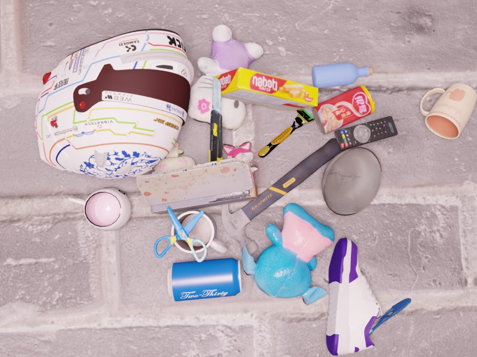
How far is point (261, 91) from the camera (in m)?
0.93
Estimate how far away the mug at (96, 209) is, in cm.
97.2
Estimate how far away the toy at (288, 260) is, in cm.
98.4
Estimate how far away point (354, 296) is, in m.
0.96
